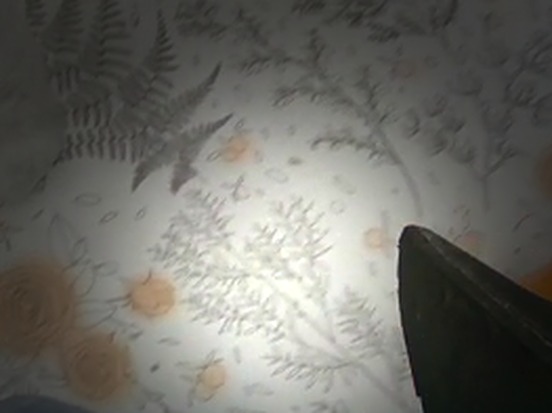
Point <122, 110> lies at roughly 399 mm from the camera.
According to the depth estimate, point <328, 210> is 394 mm from the camera.
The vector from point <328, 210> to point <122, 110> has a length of 111 mm.
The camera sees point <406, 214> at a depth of 396 mm.
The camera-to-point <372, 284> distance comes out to 385 mm.
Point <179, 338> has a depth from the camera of 371 mm.
